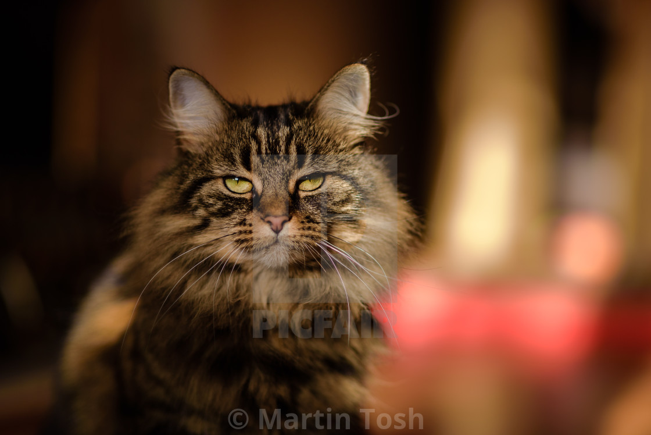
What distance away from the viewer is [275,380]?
1.98ft

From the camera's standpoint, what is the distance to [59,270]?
3.70 feet

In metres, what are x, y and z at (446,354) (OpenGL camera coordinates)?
(0.54, -0.61, -1.74)

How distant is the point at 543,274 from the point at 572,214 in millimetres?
411

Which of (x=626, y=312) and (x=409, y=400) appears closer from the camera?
(x=409, y=400)

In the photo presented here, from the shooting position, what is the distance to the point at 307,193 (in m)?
0.55

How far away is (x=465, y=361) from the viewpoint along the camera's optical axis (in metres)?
1.65

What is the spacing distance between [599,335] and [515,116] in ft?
4.21

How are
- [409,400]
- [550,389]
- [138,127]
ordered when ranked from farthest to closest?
[550,389] > [409,400] > [138,127]

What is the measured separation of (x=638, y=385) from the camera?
4.46ft

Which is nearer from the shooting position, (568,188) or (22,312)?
(22,312)

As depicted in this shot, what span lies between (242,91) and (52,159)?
2.37 feet

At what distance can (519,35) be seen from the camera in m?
2.30

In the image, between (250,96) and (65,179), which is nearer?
(250,96)

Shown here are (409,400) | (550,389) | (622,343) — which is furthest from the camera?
(622,343)

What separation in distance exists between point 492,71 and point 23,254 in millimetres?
2403

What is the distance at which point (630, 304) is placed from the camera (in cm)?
212

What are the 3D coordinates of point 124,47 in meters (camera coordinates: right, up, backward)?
(-0.48, 0.40, -0.92)

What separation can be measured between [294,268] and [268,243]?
58 millimetres

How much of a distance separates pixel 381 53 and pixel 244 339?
0.53 m

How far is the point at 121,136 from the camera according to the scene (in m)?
0.94

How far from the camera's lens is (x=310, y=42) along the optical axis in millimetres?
665

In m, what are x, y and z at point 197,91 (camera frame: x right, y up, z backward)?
(-0.18, 0.18, -0.56)
